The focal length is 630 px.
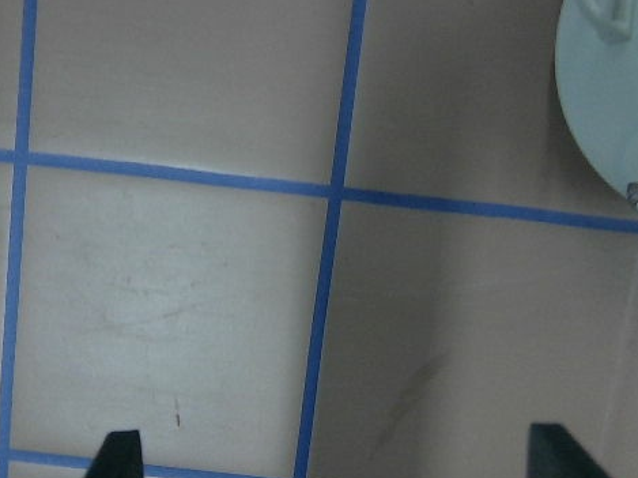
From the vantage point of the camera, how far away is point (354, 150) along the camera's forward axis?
0.469m

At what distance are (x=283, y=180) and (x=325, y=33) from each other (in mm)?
112

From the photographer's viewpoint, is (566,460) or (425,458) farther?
(425,458)

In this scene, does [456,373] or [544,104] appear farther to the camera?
[456,373]

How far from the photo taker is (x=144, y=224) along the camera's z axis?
47.2 centimetres

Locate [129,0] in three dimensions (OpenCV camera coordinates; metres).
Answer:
(-0.137, -0.173, 0.442)

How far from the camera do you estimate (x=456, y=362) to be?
50.2 cm

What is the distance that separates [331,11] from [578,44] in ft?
0.549

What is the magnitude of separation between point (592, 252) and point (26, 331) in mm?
440

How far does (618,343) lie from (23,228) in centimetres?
46.6

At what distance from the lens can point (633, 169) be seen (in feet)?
1.306

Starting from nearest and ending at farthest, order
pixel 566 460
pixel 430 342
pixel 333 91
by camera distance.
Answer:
1. pixel 566 460
2. pixel 333 91
3. pixel 430 342

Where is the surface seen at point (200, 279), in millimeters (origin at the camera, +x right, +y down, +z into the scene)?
(-91, 31, 482)

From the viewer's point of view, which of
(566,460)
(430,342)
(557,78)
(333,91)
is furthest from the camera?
(430,342)

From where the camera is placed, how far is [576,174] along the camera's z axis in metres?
0.480

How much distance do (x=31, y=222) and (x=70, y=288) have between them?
5.8cm

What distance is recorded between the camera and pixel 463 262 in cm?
48.8

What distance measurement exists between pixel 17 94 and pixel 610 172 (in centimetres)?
42.0

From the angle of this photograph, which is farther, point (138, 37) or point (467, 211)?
point (467, 211)

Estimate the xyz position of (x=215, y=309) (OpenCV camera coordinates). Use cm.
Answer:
(-8.0, 5.5, 48.6)

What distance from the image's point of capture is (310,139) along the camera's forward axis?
466mm

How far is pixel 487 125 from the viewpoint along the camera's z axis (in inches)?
18.52

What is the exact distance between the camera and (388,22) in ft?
1.489
